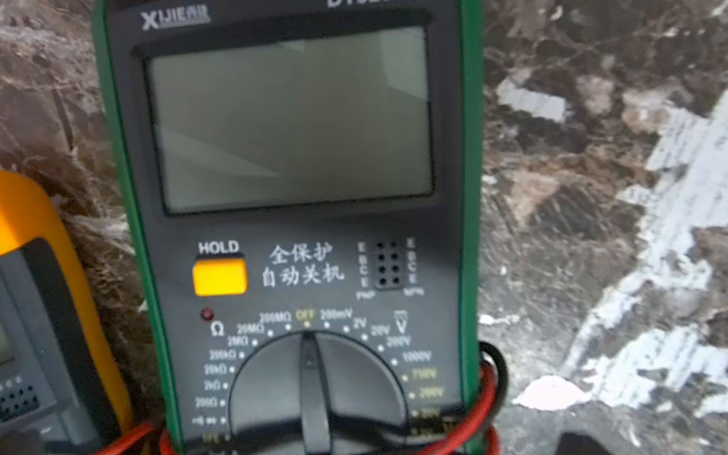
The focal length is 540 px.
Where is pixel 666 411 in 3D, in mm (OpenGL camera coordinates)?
(88, -49, -181)

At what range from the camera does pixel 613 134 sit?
0.150 meters

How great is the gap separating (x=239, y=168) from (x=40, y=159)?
71 mm

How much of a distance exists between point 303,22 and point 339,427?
0.092 m

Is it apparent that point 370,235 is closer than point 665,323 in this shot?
Yes

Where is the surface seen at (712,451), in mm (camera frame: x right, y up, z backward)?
(102, -61, -186)

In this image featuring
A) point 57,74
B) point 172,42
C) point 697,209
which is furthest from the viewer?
point 697,209

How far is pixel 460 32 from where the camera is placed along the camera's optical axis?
11.3 cm

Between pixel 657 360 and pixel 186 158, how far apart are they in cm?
14.5

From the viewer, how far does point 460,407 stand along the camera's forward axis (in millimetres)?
140

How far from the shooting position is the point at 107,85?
0.376 feet

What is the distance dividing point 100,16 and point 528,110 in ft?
0.358

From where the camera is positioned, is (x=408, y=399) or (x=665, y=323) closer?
(x=408, y=399)

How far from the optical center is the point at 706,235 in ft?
0.528

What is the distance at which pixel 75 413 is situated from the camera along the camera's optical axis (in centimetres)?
13.6

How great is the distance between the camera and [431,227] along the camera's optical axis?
0.125 meters

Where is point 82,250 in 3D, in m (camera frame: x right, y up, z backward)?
(-0.087, -0.006, -0.157)

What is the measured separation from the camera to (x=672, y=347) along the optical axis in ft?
0.568

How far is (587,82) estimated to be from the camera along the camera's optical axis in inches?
5.69

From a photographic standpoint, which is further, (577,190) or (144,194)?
(577,190)

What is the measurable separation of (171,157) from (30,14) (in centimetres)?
6.2

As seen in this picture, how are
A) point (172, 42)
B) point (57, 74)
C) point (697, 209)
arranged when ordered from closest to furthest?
point (172, 42) < point (57, 74) < point (697, 209)

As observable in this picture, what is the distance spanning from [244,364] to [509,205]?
82mm
